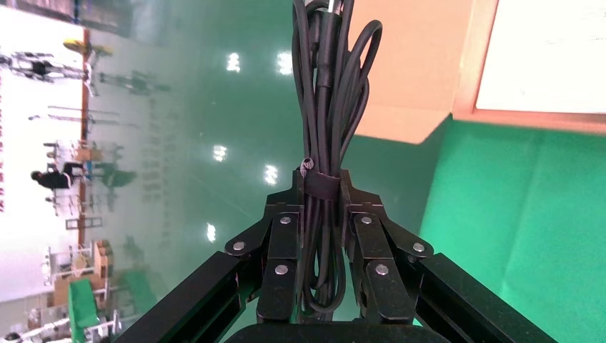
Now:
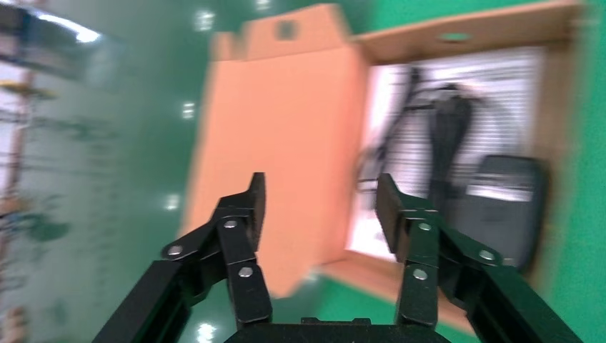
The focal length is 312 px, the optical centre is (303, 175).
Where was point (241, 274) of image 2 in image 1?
on the gripper
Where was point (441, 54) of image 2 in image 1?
out of view
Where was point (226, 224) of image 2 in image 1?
on the gripper
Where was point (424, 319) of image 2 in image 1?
on the gripper
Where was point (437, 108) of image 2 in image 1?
out of view
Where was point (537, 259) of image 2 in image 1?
out of view
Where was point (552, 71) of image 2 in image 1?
out of view
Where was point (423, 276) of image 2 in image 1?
on the gripper
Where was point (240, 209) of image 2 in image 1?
on the gripper
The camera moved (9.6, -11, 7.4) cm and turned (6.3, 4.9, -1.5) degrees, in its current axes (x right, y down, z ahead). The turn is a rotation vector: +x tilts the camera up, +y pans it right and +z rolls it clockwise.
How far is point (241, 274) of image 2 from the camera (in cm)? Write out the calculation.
Same point in image 1: it moves with the camera, so can't triangulate
Depth by eye ≈ 9.4 cm
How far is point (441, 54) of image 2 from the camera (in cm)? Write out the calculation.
Same point in image 1: out of view, so can't triangulate
Depth by eye ≈ 29.1 cm
